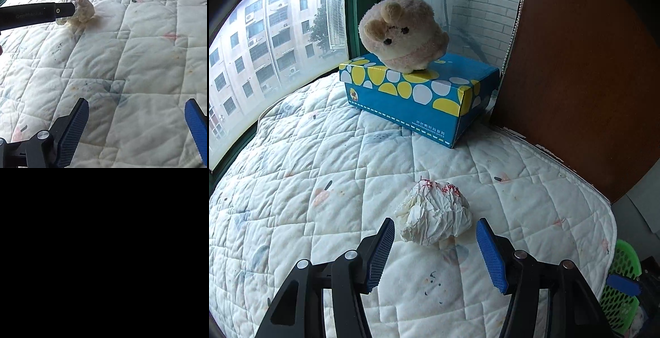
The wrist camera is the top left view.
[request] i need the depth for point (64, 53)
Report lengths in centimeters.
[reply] Roughly 24.7cm from the viewpoint.
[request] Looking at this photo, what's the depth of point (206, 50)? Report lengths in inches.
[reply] Roughly 6.4in from the viewpoint.
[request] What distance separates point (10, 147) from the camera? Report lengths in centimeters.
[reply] 7.9cm or so.
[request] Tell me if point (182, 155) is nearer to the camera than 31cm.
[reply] Yes
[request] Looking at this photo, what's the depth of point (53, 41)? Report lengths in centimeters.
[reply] Roughly 27.2cm.
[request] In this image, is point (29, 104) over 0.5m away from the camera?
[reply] No
